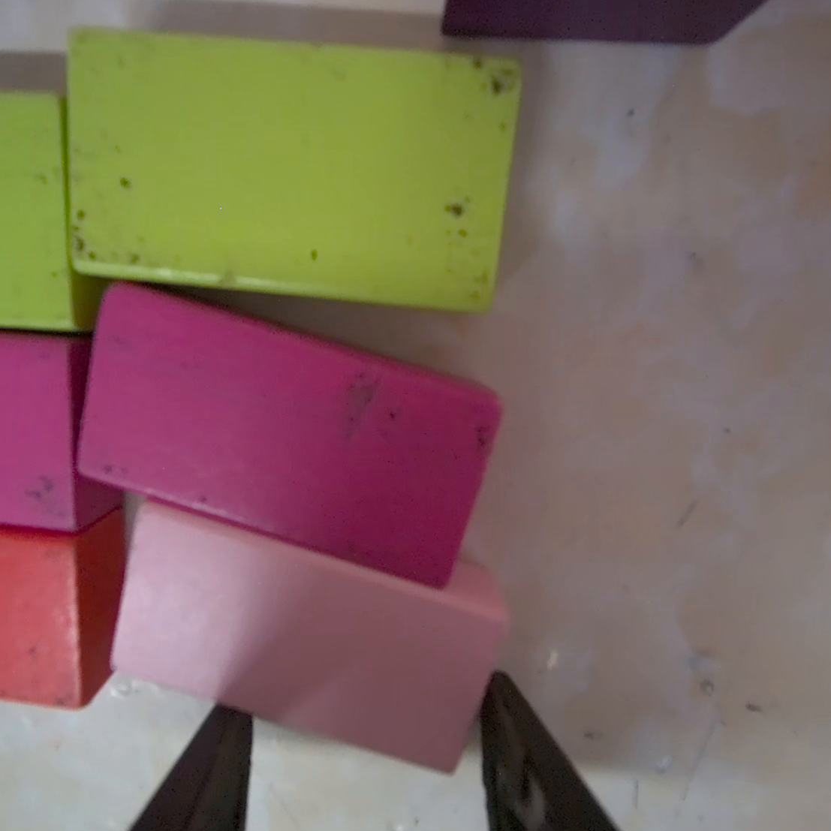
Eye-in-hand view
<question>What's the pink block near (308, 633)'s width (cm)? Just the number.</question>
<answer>3</answer>
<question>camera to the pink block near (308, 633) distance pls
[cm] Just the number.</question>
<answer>8</answer>
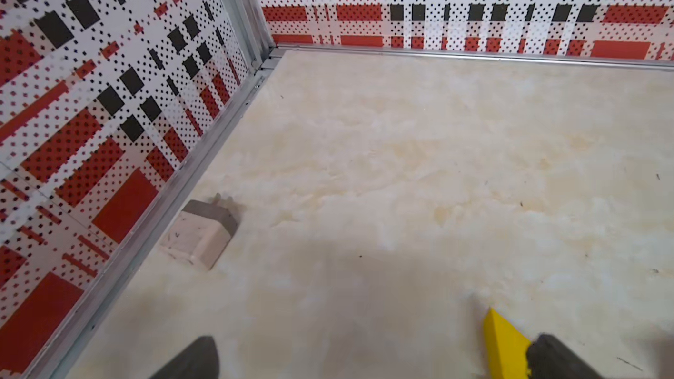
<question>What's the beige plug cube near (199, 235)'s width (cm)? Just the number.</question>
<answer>5</answer>
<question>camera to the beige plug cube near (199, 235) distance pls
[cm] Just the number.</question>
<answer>25</answer>
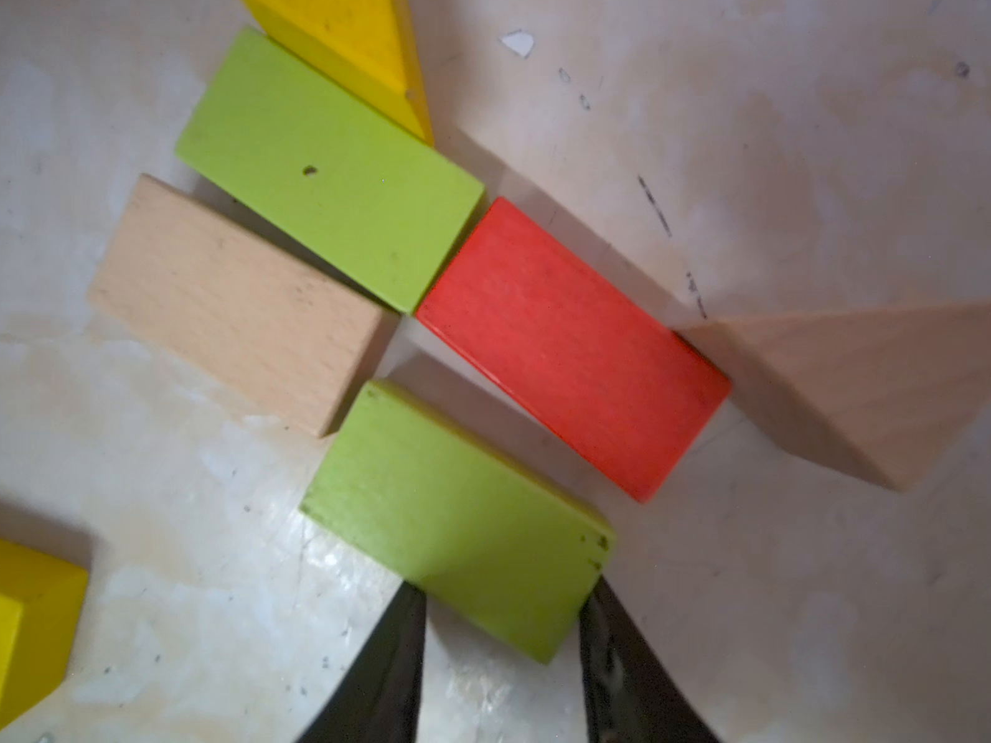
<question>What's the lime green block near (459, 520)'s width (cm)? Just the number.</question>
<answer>3</answer>
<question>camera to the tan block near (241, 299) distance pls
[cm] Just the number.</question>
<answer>9</answer>
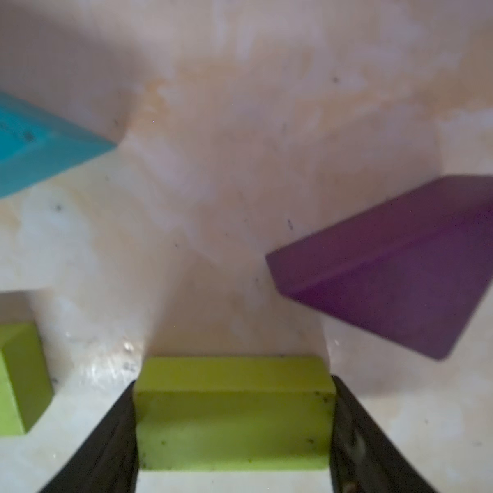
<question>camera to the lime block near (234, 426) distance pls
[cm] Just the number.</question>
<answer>8</answer>
